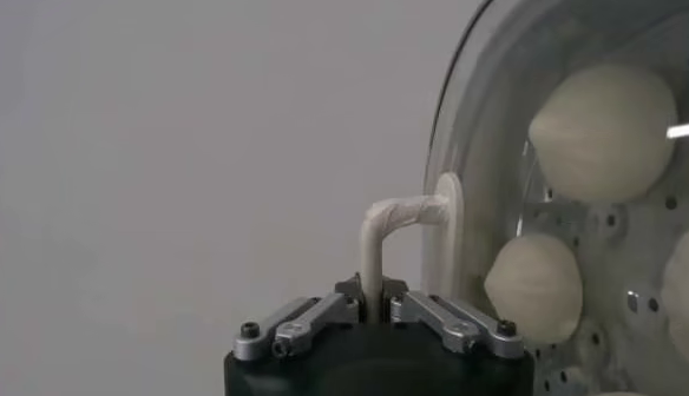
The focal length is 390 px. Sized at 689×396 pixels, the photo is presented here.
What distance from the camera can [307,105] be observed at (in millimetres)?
534

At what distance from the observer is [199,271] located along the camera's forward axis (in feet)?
1.638

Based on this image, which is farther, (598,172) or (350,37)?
(350,37)

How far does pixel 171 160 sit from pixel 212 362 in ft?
0.867

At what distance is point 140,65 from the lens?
51.3 cm

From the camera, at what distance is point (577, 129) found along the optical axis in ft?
0.633

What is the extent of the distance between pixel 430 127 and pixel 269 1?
28.5cm

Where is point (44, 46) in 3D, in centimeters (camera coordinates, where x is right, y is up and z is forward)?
(-38.9, 19.6, 50.0)

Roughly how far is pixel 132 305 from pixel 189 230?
116 mm

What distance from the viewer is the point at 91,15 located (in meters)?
0.508

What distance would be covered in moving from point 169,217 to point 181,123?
0.125 m

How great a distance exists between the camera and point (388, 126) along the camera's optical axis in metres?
0.541

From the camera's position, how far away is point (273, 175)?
52.2 centimetres

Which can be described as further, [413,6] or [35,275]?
[413,6]

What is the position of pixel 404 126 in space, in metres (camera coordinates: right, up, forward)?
(0.083, 0.099, 0.543)

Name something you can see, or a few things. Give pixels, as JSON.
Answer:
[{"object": "white handle", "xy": [386, 231]}]

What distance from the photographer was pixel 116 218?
49.4 centimetres
